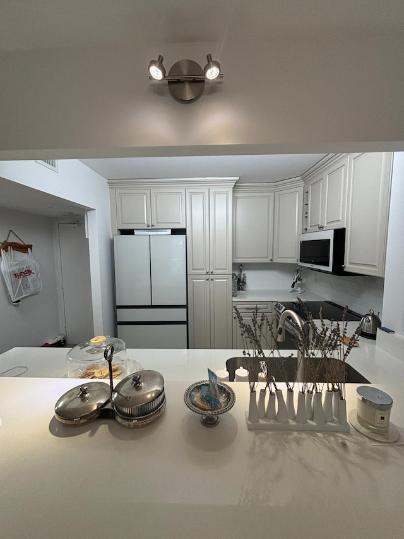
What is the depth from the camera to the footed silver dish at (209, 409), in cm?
66.3
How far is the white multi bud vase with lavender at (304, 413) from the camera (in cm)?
64.6
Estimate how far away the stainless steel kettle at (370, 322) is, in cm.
148.0
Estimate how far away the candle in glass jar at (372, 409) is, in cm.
62.2
